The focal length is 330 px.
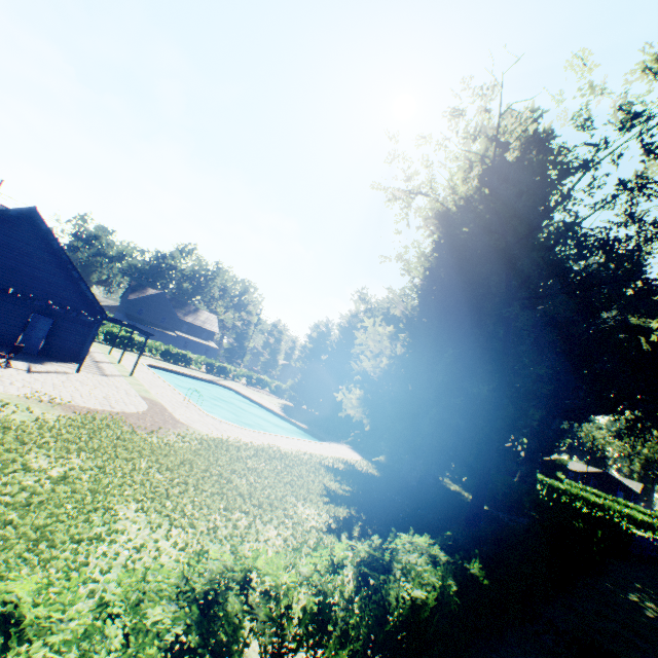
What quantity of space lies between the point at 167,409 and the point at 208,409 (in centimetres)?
2026

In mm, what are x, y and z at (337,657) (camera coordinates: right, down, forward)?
(98, 3688, 3693)

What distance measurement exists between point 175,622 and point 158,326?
78.5 metres

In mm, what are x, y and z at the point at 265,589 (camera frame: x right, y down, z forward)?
(-712, 2934, 3703)

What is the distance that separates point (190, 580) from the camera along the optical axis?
3.24 metres

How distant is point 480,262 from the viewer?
15625 mm

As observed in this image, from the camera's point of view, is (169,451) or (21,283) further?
(21,283)

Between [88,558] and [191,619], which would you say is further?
[88,558]

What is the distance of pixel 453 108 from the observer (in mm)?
14055

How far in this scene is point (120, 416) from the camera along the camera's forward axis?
1327 centimetres

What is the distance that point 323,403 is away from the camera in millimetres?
38438

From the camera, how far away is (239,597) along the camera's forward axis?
343 centimetres

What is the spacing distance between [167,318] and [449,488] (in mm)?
70518

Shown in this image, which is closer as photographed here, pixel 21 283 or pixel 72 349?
pixel 21 283

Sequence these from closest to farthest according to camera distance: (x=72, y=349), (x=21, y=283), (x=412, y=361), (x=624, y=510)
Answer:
1. (x=412, y=361)
2. (x=21, y=283)
3. (x=72, y=349)
4. (x=624, y=510)

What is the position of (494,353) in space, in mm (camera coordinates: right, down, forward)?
(8150, 1193, 16250)

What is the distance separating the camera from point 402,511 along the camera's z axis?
44.7 ft

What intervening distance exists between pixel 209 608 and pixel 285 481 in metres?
9.87

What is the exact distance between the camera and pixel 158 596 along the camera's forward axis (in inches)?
118

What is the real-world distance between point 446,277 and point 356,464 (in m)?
12.4

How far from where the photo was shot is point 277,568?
382cm

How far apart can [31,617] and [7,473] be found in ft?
21.1

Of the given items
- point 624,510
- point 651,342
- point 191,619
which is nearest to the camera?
point 191,619
